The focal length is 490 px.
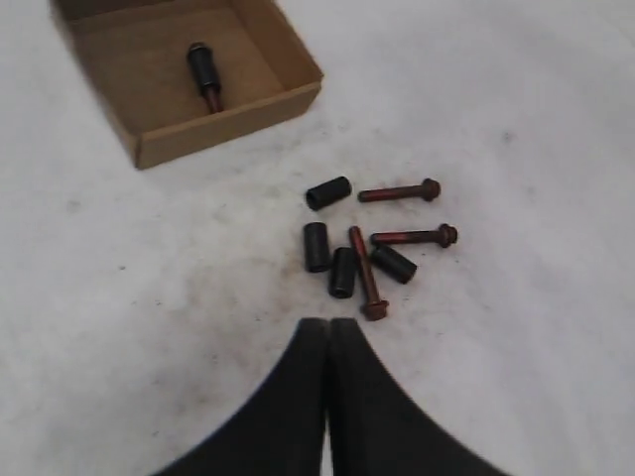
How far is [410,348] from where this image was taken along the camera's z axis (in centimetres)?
35.4

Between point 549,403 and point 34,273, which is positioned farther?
point 549,403

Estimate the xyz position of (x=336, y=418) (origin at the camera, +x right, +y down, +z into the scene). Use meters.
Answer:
(0.004, 0.038, 0.094)

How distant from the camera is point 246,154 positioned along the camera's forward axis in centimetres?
38.3

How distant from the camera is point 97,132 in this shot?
348 mm

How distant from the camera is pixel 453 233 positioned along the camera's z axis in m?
0.40

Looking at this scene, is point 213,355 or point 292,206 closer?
point 213,355

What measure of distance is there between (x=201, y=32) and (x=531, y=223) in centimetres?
34.1

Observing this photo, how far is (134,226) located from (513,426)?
29.9 centimetres

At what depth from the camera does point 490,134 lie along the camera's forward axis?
494mm

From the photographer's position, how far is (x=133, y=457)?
267mm

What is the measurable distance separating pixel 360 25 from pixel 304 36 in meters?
0.07

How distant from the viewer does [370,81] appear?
47.0 cm

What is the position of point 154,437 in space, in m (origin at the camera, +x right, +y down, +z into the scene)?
(-0.091, 0.123, 0.274)

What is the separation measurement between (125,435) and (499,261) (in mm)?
312

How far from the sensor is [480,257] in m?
0.42

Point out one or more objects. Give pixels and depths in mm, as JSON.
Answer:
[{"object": "box", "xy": [229, 119], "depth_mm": 353}, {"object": "sleeves", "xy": [316, 247], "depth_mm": 348}]

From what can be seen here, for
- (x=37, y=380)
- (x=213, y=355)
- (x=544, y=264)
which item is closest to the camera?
(x=37, y=380)
